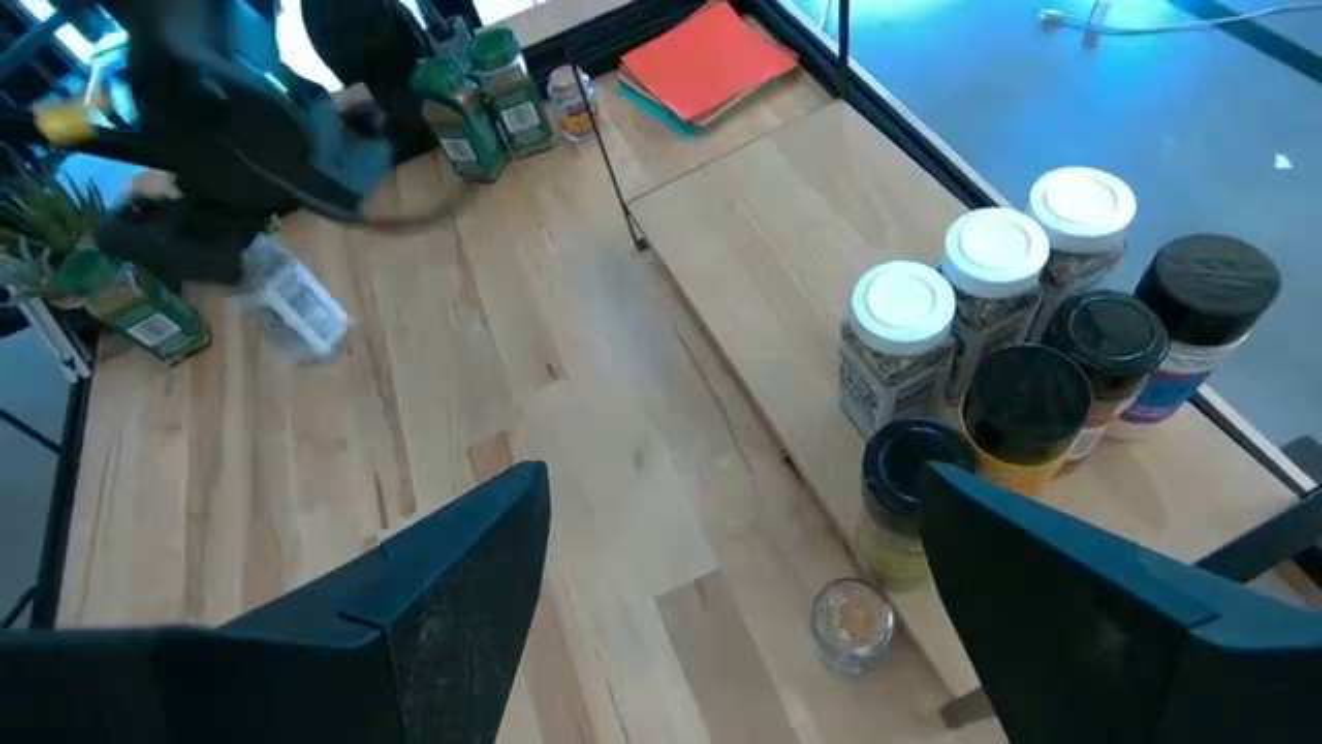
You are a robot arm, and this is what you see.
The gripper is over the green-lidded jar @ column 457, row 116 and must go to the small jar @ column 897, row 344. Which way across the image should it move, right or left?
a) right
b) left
a)
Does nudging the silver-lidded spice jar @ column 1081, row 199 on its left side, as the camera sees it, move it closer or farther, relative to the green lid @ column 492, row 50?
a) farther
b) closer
a)
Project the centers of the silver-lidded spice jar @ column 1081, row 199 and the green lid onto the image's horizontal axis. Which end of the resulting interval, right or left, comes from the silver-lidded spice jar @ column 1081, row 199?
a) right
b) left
a)
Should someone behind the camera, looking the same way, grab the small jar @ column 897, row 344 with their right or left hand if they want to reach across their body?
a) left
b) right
a)
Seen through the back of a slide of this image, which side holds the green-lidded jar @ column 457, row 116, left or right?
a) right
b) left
a)
